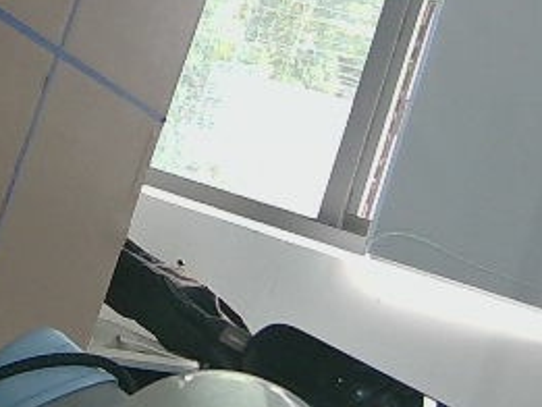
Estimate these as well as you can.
Is the camera more than 3.3 inches away from the point at (185, 395)?
yes
Along the viewing direction, how far away is the point at (13, 160) (inches)? Just the number.
41.9
Quick one: depth of the point at (38, 376) (inches)? Just the number.
19.1
How far apart are the point at (61, 15) and the point at (416, 94) in real space, point to point (inches)? Just the number.
58.2
The point at (518, 291): more than 57 inches from the lens or not?
yes
Is the point at (61, 15) set back farther from the camera than the point at (459, 190)?
no
